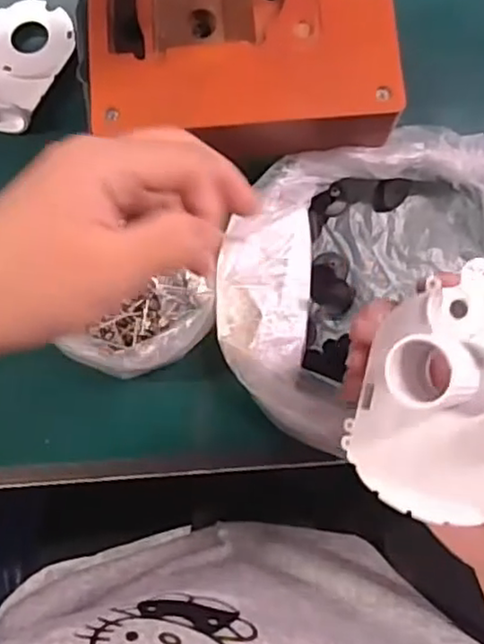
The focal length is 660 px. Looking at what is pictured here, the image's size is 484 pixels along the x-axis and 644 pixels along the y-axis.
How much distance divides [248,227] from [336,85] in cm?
8.2

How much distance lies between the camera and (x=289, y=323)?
33.7cm

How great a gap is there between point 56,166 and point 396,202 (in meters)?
0.219

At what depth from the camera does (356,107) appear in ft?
1.026

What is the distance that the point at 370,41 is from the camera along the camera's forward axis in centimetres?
31.4

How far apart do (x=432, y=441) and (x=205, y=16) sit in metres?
0.251

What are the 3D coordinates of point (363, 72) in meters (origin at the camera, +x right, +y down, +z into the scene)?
(0.059, -0.121, 0.313)

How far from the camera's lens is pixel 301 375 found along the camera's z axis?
34.0cm

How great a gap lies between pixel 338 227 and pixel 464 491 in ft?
0.548

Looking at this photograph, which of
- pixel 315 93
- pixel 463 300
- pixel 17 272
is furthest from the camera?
pixel 315 93

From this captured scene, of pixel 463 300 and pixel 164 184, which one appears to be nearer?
pixel 164 184

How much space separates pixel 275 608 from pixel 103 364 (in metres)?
0.142

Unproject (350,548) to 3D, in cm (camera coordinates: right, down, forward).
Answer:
(6.0, 12.7, 38.2)

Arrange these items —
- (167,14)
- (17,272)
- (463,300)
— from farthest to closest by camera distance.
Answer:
1. (167,14)
2. (463,300)
3. (17,272)

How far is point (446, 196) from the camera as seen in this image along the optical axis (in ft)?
1.217

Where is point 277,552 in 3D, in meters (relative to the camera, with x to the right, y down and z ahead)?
(0.019, 0.128, 0.378)

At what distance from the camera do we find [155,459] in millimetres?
356

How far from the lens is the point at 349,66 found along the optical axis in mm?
314

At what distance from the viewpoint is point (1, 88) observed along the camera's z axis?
0.377 m

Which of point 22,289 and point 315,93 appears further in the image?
point 315,93

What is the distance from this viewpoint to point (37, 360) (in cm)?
35.0

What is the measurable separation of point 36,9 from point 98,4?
9.4 centimetres
